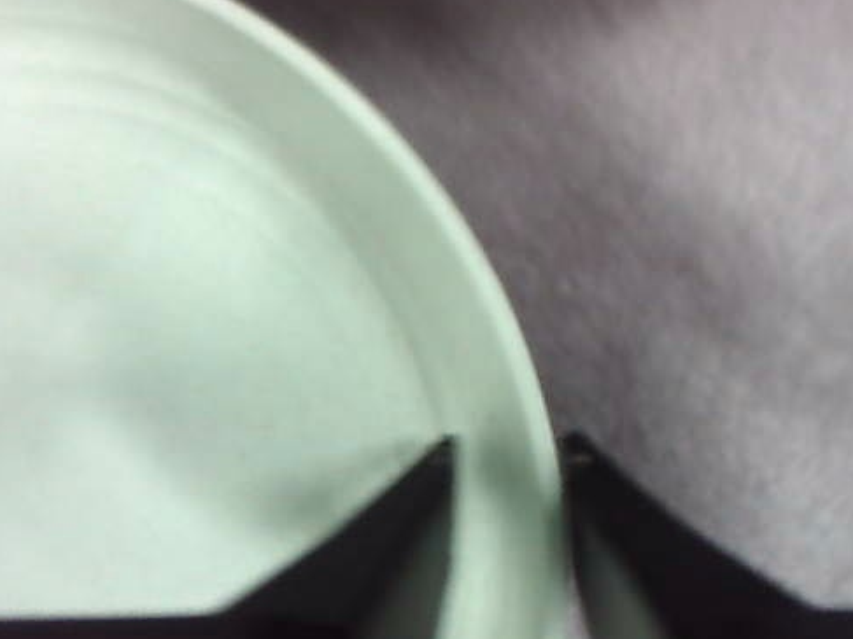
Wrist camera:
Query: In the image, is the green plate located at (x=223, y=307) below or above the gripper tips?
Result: above
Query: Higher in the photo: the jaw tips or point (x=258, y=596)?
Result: the jaw tips
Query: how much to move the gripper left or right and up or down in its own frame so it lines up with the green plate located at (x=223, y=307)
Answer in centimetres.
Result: left: 5.0 centimetres / up: 2.2 centimetres
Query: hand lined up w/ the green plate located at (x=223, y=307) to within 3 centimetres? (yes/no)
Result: no
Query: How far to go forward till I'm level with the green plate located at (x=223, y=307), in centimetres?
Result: 1.6 centimetres
